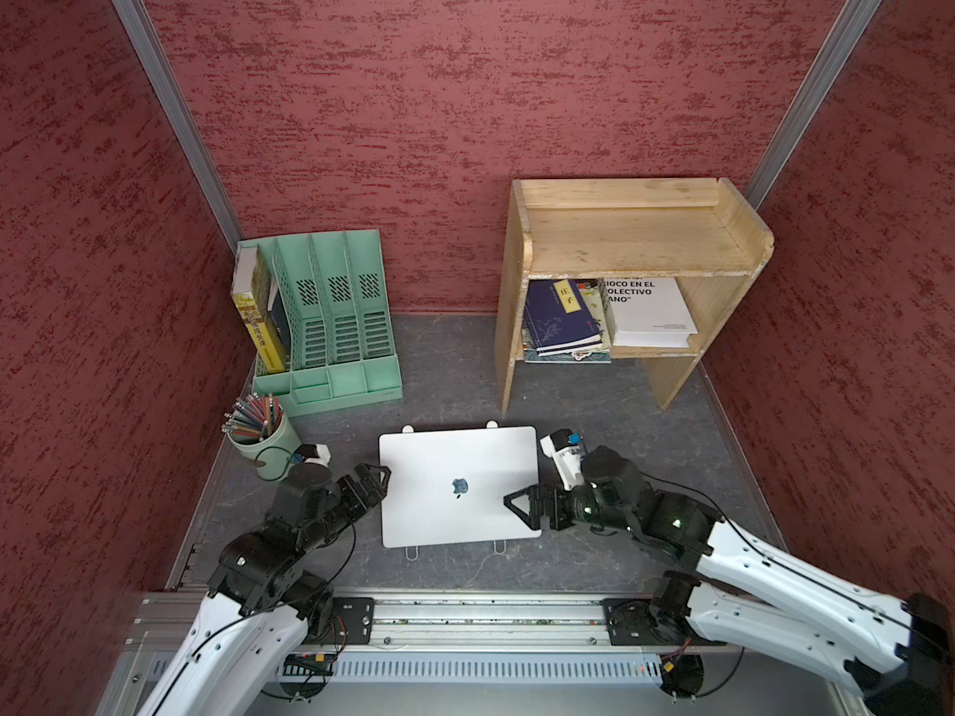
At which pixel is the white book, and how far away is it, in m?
(644, 311), 0.894 m
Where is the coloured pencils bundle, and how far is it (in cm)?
(252, 417), 86.5 cm
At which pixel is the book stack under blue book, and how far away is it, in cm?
(603, 355), 86.3 cm
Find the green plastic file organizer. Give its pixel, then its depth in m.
(329, 292), 1.165 m
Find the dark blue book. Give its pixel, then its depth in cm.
(559, 320), 88.8 cm
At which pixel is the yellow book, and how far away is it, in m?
(245, 281), 0.913 m
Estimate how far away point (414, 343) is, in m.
1.171
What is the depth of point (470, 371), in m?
1.113
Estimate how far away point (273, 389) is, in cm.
99.4
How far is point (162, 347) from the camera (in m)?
0.815
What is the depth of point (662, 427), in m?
1.015
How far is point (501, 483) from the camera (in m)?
0.836
